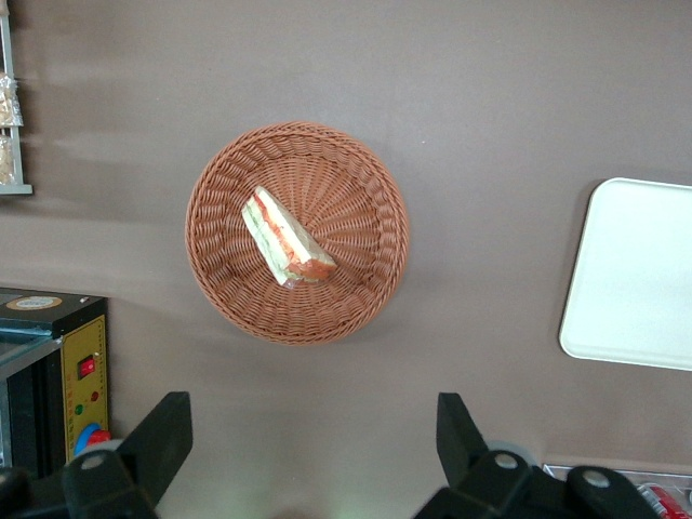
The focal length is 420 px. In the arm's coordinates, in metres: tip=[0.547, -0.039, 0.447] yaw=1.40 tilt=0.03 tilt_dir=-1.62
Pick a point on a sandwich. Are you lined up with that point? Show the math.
Sandwich: pixel (287, 239)
Where the gripper would land: (347, 250)
Gap right in the picture ≈ -0.068 m
Gap up in the picture ≈ 0.026 m
Picture right, in the arm's axes = (cos(yaw), sin(yaw)) = (cos(1.40), sin(1.40)) = (0.170, 0.985)
Picture up, in the arm's axes = (-sin(yaw), cos(yaw)) = (-0.985, 0.170)
Move = gap right × picture right + gap up × picture up = -0.068 × (0.170, 0.985) + 0.026 × (-0.985, 0.170) = (-0.037, -0.063) m
Goal = tip + move = (0.547, -0.039) + (-0.037, -0.063) = (0.510, -0.102) m
Length of the move = √((-0.037)² + (-0.063)²) = 0.073 m
Lined up (within 0.02 m)? 0.073 ≥ 0.02, so no
